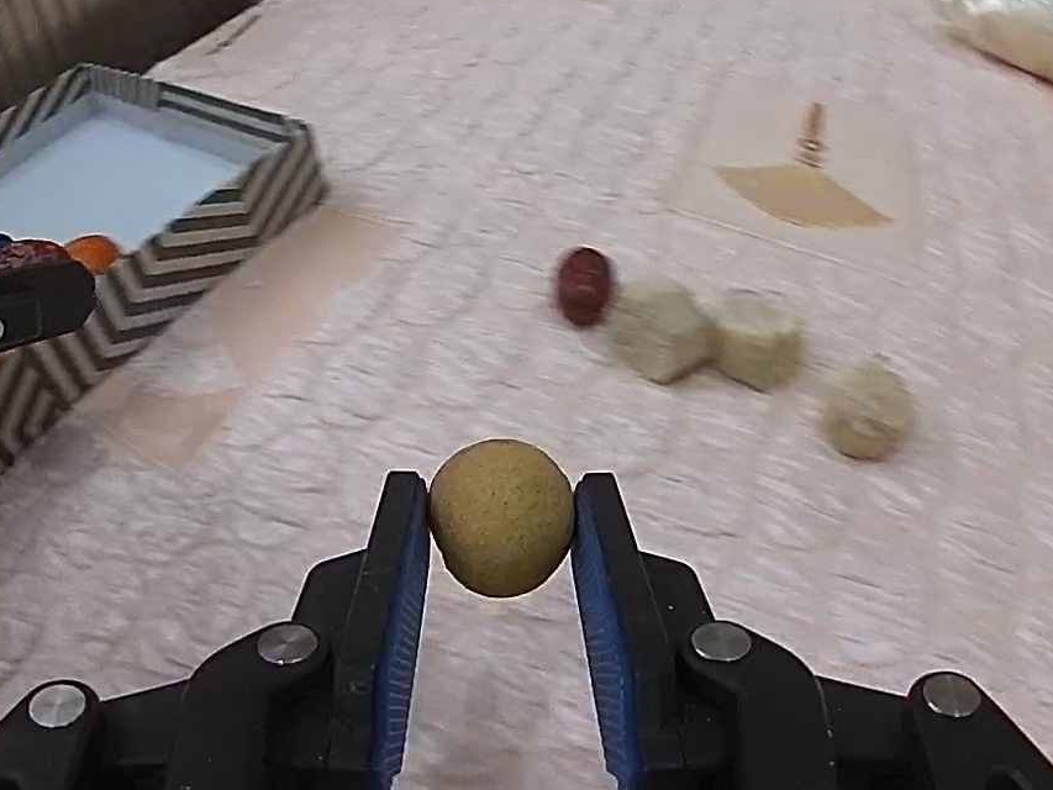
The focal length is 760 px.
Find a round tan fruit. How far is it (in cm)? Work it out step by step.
Position in the image: (501, 535)
Opposite edges: (501, 440), (501, 598)
Apparent size = 598 - 440 = 158 px
Actual size ~ 2.4 cm
Distance from the camera = focal length * actual size / apparent size = 760 * 2.4 / 158 = 11.5 cm
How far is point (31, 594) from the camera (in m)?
0.192
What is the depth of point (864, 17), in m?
0.420
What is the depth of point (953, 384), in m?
0.212
